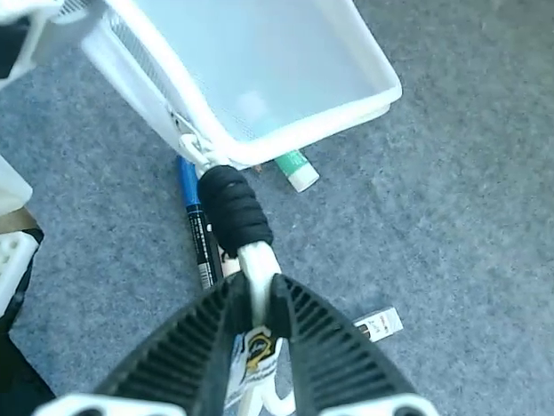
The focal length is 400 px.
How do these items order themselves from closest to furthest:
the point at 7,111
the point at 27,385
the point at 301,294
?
the point at 301,294 < the point at 27,385 < the point at 7,111

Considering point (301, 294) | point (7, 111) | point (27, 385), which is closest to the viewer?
point (301, 294)

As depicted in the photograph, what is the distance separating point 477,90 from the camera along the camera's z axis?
34.0 centimetres

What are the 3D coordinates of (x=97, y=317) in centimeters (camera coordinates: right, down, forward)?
(-11.3, 6.9, 25.6)

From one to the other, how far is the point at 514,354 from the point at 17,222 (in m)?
0.351

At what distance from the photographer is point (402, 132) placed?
0.319m

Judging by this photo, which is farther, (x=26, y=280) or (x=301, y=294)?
(x=26, y=280)

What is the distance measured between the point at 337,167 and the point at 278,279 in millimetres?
193

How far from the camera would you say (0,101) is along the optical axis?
0.917ft

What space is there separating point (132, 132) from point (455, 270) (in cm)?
25.5

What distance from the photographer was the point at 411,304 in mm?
283

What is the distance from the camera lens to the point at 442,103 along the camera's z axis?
332mm

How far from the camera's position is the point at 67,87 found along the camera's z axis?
289 millimetres

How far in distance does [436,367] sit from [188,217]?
19.9cm

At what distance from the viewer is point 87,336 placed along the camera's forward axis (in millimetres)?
253

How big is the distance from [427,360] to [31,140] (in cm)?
30.9

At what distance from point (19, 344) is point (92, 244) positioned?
0.072 metres

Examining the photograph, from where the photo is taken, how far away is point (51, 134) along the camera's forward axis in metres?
0.280

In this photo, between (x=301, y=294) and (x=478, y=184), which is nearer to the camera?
(x=301, y=294)

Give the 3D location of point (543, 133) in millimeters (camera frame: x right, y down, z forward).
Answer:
(230, -64, 339)

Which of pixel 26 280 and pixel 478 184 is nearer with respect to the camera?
pixel 26 280

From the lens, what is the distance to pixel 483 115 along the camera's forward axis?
335 mm

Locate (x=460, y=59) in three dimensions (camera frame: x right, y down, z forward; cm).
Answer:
(16.0, -13.0, 34.6)
